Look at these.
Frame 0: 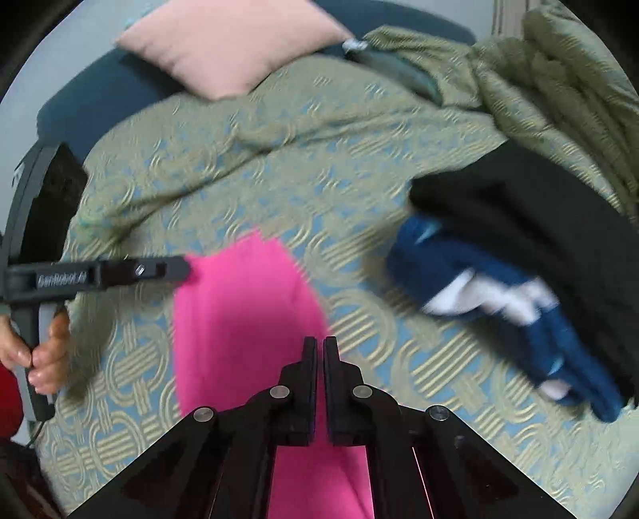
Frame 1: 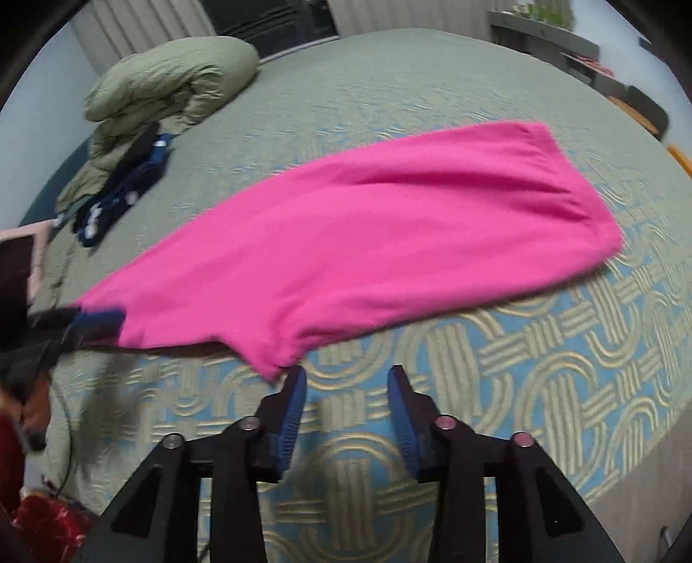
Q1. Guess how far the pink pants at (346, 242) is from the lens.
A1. approximately 19.7 cm

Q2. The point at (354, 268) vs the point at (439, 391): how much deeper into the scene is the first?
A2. approximately 4.1 cm

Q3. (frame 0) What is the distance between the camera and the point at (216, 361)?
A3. approximately 17.4 cm

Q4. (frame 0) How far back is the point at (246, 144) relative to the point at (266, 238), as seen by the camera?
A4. approximately 5.0 cm

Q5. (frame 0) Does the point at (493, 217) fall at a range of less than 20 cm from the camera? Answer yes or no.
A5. yes

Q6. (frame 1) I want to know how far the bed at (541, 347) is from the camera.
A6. approximately 13.9 cm

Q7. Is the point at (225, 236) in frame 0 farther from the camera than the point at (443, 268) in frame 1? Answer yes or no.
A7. yes

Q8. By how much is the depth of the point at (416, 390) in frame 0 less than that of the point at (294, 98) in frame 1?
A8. 28.2 cm

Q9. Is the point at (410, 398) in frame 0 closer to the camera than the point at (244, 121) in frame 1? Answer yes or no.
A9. yes

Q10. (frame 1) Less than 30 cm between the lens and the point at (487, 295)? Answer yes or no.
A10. yes

